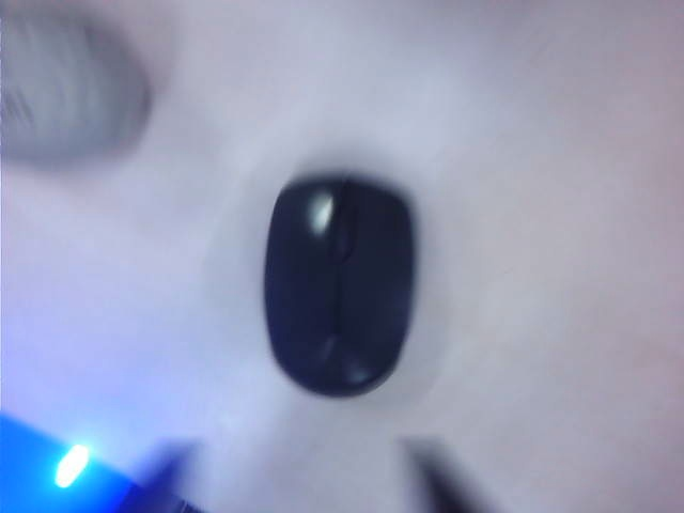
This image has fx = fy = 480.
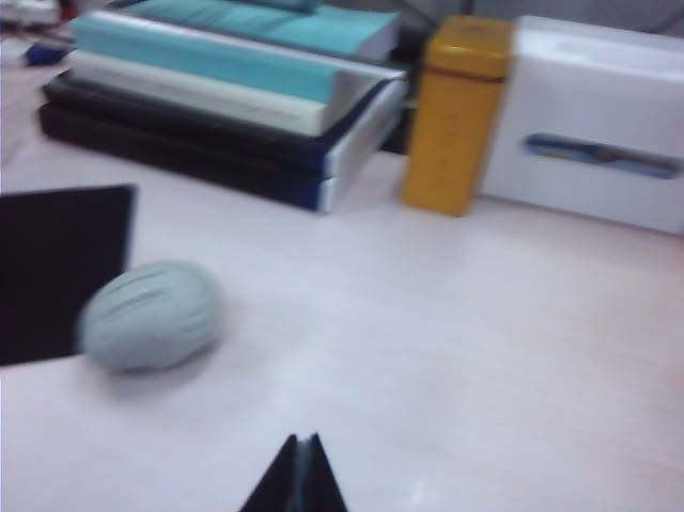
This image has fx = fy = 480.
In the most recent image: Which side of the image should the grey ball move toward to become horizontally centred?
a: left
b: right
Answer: b
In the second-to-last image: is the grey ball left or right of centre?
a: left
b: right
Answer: a
